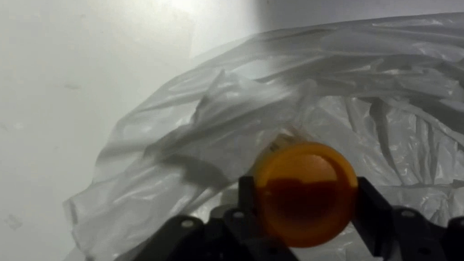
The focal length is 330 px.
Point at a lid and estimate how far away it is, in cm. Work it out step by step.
Pixel: (307, 204)
Edge pixels: (300, 141), (314, 246)
Apparent size = √((314 − 300)² + (246 − 141)²) = 106 px
Real size ≈ 5.1 cm
Depth = focal length × real size / apparent size = 330 × 5.1 / 106 = 15.9 cm
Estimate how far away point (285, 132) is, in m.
0.158
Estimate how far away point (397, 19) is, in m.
0.193
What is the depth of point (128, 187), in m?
0.151
